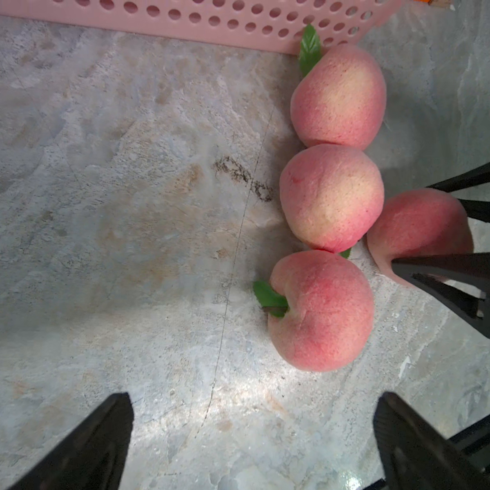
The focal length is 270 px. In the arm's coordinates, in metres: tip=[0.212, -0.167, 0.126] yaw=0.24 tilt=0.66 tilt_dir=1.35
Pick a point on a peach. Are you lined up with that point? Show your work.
Peach: pixel (330, 179)
Spot straight below the gripper: (199, 337)
Gap right in the image ~ 0.076 m
Gap up in the image ~ 0.104 m
Image right, in the arm's axes = (cos(yaw), sin(yaw)) = (cos(0.24), sin(0.24)) = (0.971, 0.238)
Image up, in the arm's axes = (-sin(yaw), cos(yaw)) = (-0.238, 0.971)
Move = gap right * image right + gap up * image up = 0.076 * (0.971, 0.238) + 0.104 * (-0.238, 0.971) = (0.049, 0.119) m
Goal = tip + move = (0.212, -0.167) + (0.049, 0.119) = (0.261, -0.048) m
Length of the move = sqrt(0.049**2 + 0.119**2) = 0.129 m
Lined up (within 0.02 m)? 0.129 >= 0.02, so no
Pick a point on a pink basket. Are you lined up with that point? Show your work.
Pink basket: pixel (259, 24)
Spot straight below the gripper: (199, 337)
Gap right in the image ~ 0.040 m
Gap up in the image ~ 0.230 m
Image right, in the arm's axes = (cos(yaw), sin(yaw)) = (cos(0.24), sin(0.24)) = (0.971, 0.238)
Image up, in the arm's axes = (-sin(yaw), cos(yaw)) = (-0.238, 0.971)
Move = gap right * image right + gap up * image up = 0.040 * (0.971, 0.238) + 0.230 * (-0.238, 0.971) = (-0.016, 0.233) m
Goal = tip + move = (0.212, -0.167) + (-0.016, 0.233) = (0.196, 0.066) m
Length of the move = sqrt((-0.016)**2 + 0.233**2) = 0.234 m
Lined up (within 0.02 m)? 0.234 >= 0.02, so no
